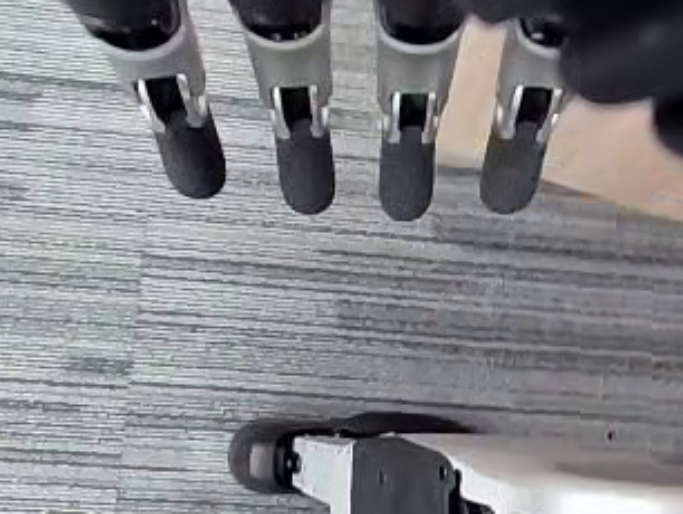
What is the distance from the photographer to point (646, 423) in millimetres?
513

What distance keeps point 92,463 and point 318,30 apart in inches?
17.65

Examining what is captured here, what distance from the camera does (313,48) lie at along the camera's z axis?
14.0 cm

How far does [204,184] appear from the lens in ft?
0.582

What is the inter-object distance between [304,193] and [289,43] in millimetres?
61

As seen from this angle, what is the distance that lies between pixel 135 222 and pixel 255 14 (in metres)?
0.463

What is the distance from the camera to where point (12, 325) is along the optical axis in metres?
0.518

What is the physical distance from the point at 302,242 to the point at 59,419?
22.3 cm

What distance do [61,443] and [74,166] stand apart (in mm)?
210

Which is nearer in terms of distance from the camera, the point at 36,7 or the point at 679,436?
the point at 679,436

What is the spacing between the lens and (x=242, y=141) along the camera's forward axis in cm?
55.4

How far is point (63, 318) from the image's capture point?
1.706ft

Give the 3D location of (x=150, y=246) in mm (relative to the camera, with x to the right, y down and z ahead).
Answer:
(-145, -6, 534)

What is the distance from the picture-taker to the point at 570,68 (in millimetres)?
66

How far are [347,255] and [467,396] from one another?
0.146 meters

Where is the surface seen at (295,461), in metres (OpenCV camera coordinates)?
(-0.030, 0.138, 0.449)

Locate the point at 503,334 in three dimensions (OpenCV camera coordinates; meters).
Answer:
(0.129, 0.061, 0.526)

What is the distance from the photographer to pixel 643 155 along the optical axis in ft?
1.376

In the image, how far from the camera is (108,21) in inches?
3.48
